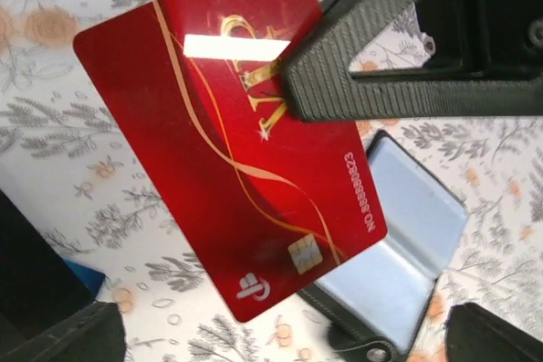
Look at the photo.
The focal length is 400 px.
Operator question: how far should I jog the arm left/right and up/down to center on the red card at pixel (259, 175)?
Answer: Left 0.7 cm; up 3.1 cm
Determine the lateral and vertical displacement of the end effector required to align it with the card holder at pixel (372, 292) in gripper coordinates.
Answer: Right 6.1 cm; down 11.5 cm
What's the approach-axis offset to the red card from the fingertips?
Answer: 1.8 cm
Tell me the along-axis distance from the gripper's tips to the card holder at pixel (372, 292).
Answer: 14.6 cm
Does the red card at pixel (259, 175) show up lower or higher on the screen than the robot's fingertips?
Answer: Higher
